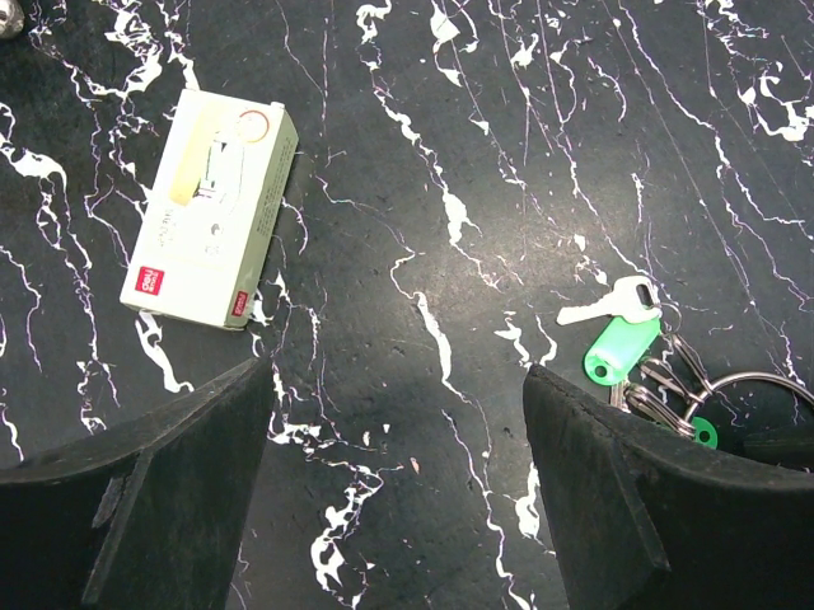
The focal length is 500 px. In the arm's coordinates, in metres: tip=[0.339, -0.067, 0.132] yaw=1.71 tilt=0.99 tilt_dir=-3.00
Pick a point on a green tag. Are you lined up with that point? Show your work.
Green tag: at (623, 342)
Where the gripper would land if lowered vertically: (397, 369)
Gap right in the picture: about 0.117 m
Gap up in the picture: about 0.014 m
Picture right, in the arm's axes = (cos(yaw), sin(yaw)) = (cos(1.71), sin(1.71)) = (-0.139, 0.990)
Picture up, in the arm's axes = (-sin(yaw), cos(yaw)) = (-0.990, -0.139)
Move = gap right * picture right + gap up * picture up = 0.117 * (-0.139, 0.990) + 0.014 * (-0.990, -0.139) = (-0.030, 0.114) m
Goal = tip + move = (0.339, -0.067) + (-0.030, 0.114) = (0.309, 0.047) m
Length of the move = sqrt((-0.030)^2 + 0.114^2) = 0.118 m
Lined up (within 0.02 m)? 0.118 >= 0.02, so no
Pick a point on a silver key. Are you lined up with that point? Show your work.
Silver key: at (623, 301)
Where the gripper would land if lowered vertically: (397, 369)
Gap right in the picture: about 0.119 m
Gap up in the picture: about 0.035 m
Picture right, in the arm's axes = (cos(yaw), sin(yaw)) = (cos(1.71), sin(1.71)) = (-0.139, 0.990)
Picture up, in the arm's axes = (-sin(yaw), cos(yaw)) = (-0.990, -0.139)
Move = gap right * picture right + gap up * picture up = 0.119 * (-0.139, 0.990) + 0.035 * (-0.990, -0.139) = (-0.051, 0.113) m
Goal = tip + move = (0.339, -0.067) + (-0.051, 0.113) = (0.288, 0.046) m
Length of the move = sqrt((-0.051)^2 + 0.113^2) = 0.124 m
Lined up (within 0.02 m)? 0.124 >= 0.02, so no
